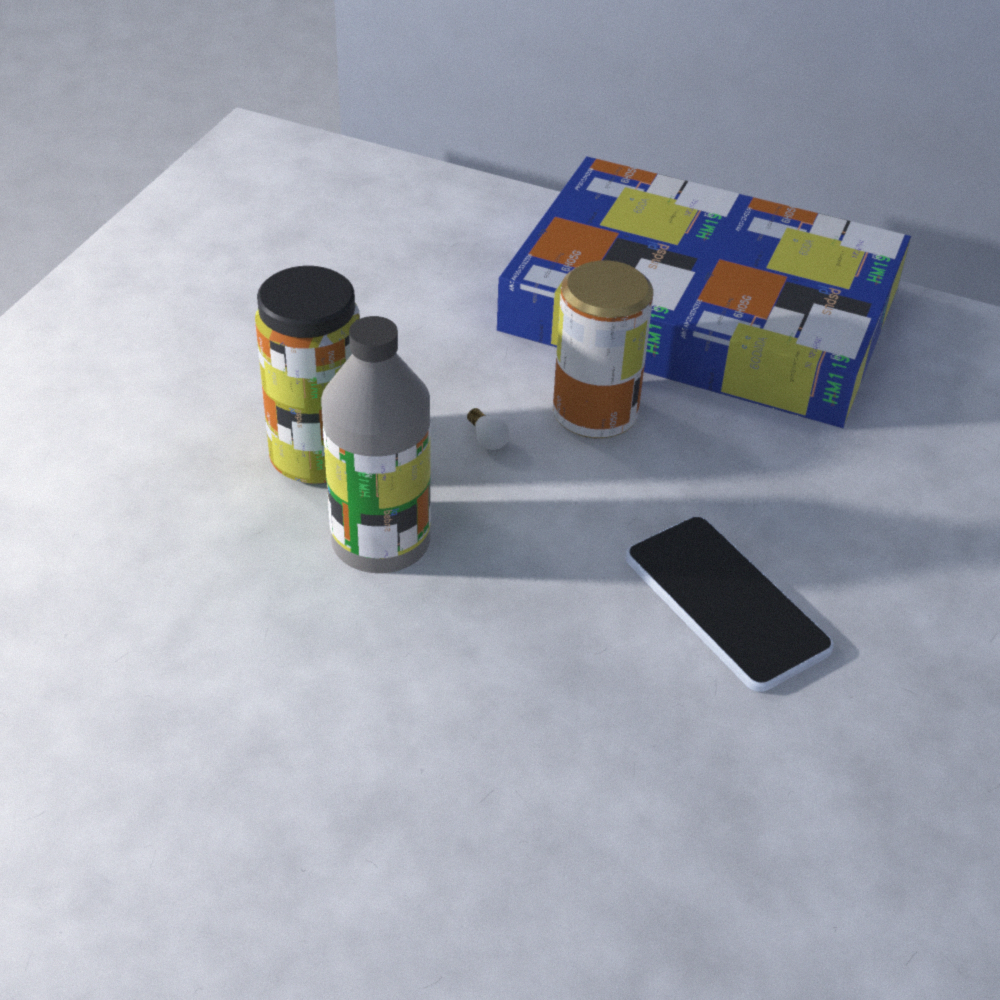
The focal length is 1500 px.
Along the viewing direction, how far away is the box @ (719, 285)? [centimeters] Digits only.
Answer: 119.0
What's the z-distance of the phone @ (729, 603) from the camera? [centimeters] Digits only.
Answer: 100.8
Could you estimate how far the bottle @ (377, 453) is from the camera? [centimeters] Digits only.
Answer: 95.2
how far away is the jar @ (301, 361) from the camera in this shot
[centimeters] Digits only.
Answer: 100.5
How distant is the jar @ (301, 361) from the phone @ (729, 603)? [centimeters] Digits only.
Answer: 33.0
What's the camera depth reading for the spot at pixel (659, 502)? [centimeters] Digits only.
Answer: 108.8
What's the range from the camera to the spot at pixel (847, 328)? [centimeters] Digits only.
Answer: 115.5
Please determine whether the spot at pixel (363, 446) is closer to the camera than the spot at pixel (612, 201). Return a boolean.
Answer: true
